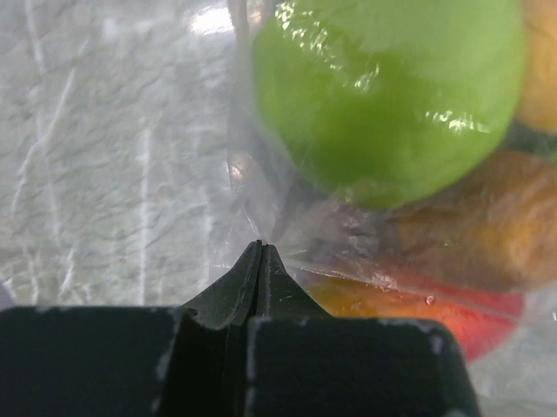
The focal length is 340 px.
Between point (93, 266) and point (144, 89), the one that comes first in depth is point (144, 89).
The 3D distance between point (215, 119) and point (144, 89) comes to 4cm.
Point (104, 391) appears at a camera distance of 3cm.
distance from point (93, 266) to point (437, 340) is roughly 22cm
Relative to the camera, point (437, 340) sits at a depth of 3cm.
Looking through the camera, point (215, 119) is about 16cm away.
